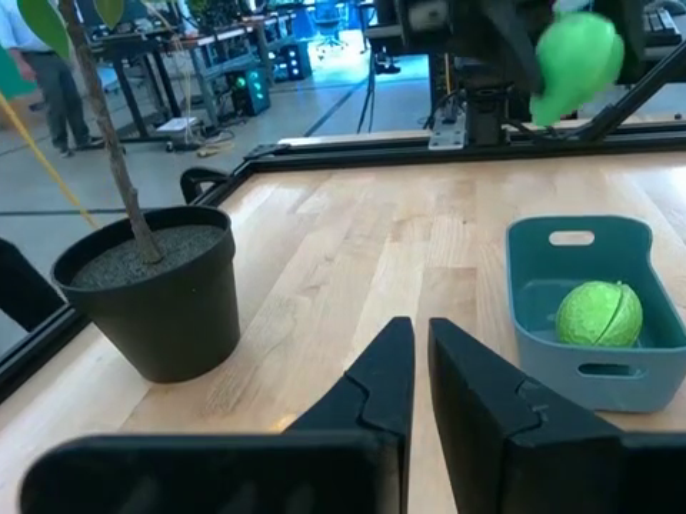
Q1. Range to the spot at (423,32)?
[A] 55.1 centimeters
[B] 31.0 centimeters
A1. [B]

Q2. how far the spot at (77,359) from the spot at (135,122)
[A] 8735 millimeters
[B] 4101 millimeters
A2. [B]

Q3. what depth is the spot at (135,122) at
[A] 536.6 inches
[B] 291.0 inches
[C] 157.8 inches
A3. [C]

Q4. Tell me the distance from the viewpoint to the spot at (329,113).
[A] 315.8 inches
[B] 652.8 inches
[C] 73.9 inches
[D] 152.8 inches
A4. [D]

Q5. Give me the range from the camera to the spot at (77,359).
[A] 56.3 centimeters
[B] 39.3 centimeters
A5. [B]

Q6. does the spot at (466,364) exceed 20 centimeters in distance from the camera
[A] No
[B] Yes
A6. [A]

